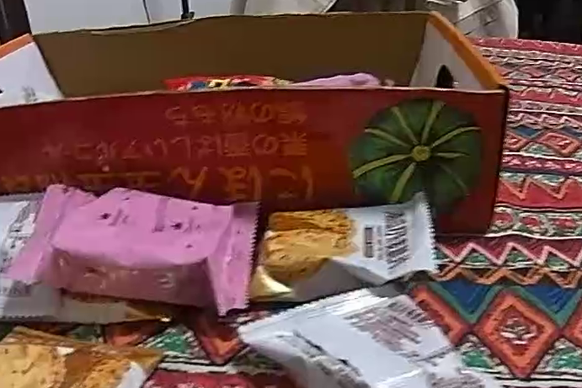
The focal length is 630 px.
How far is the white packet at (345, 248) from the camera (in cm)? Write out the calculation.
Physical span ~ 6.8 cm
Edges: (258, 260), (434, 237)
Span in pixels = sqrt((434 - 258)**2 + (260 - 237)**2) = 177 px
Depth = focal length * physical span / span in pixels = 630 * 6.8 / 177 = 24.2 cm
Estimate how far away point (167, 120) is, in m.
0.26
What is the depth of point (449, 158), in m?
0.26
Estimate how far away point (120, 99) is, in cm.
26.0
